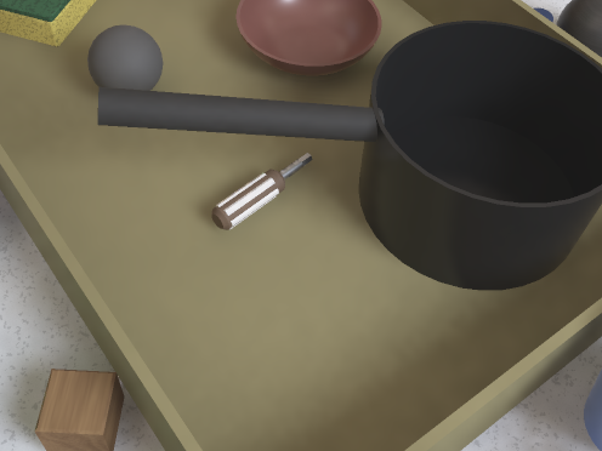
Q1. How far does the point at (182, 3) lie from the point of view of this shot? No need to be exact. Use a full sentence.
A1. In camera coordinates, the point at (182, 3) has a depth of 667mm.

Q2. Which is further off, the bowl at (308, 23) or the ball at (125, 58)? Use a full sentence.
A2. Between the ball at (125, 58) and the bowl at (308, 23), the one that lies farther from the camera is the bowl.

Q3. Distance of the ball at (125, 58) relative to the bowl at (308, 23)? No need to be exact. Use a full sentence.
A3. The distance separating the bowl at (308, 23) and the ball at (125, 58) is roughly 182mm.

Q4. Which is closer: the point at (152, 407), the point at (405, 400)? Use a full sentence.
A4. Measured from the camera, the closer of the point at (152, 407) and the point at (405, 400) is the point at (152, 407).

Q5. Give me the depth of the point at (358, 247). No need to be exact. Use a full sentence.
A5. In this image, the depth of the point at (358, 247) is roughly 515mm.

Q6. Please report the distance between the lens and the point at (217, 221). No need to be exact. Use a full sentence.
A6. Measured from the camera, the point at (217, 221) is 509mm away.

Q7. Tell me the distance from the viewpoint to the point at (401, 335). No need to be exact. Use a full sentence.
A7. In camera coordinates, the point at (401, 335) has a depth of 475mm.

Q8. What's the camera's distance to the point at (399, 366)? No need to be exact. Use a full sentence.
A8. The point at (399, 366) lies at roughly 462mm from the camera.

